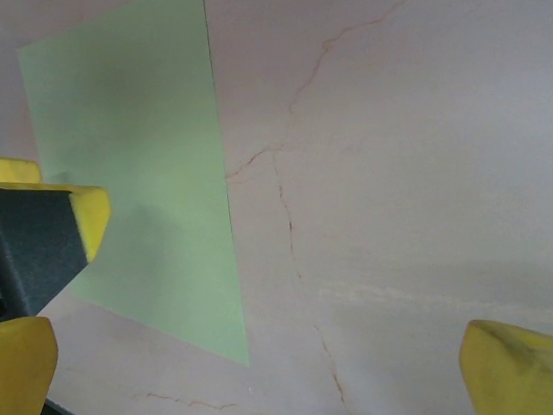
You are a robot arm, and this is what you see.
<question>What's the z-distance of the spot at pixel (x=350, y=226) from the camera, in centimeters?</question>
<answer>16.4 centimeters</answer>
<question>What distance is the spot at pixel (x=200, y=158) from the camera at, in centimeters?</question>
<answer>20.3 centimeters</answer>
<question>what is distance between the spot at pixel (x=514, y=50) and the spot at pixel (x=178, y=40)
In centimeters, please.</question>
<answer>14.0 centimeters</answer>
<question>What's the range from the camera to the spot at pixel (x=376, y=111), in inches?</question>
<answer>5.7 inches</answer>
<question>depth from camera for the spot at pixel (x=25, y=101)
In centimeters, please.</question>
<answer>29.6 centimeters</answer>
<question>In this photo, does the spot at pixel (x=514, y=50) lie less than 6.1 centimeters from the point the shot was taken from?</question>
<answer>no</answer>
